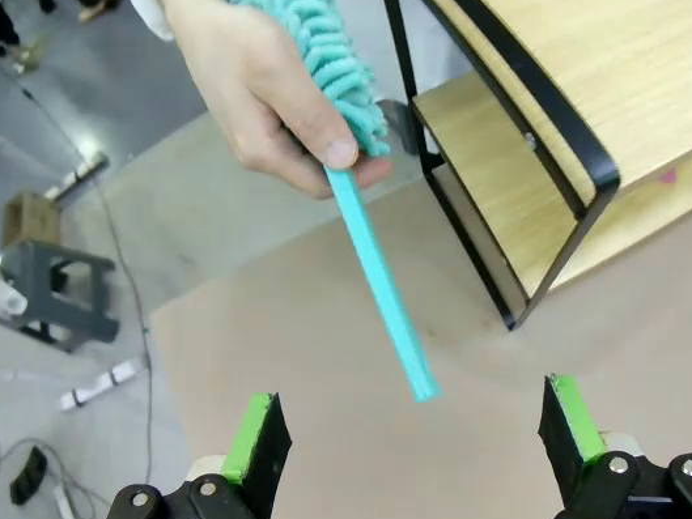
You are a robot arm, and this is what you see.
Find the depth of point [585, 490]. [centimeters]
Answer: About 8 cm.
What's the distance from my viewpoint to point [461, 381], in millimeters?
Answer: Roughly 474 mm.
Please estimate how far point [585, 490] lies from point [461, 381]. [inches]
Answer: That's roughly 16 in.
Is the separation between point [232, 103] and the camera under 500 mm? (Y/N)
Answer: Y
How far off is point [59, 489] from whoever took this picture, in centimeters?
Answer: The camera is 152 cm from point [59, 489].
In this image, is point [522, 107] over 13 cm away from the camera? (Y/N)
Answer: Y
